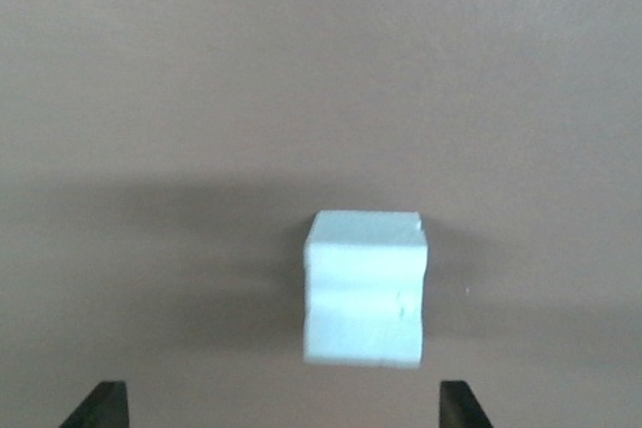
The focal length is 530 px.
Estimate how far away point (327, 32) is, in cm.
28.6
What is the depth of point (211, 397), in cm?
35.3
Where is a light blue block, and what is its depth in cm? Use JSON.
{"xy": [364, 257], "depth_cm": 25.0}
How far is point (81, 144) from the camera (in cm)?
31.8
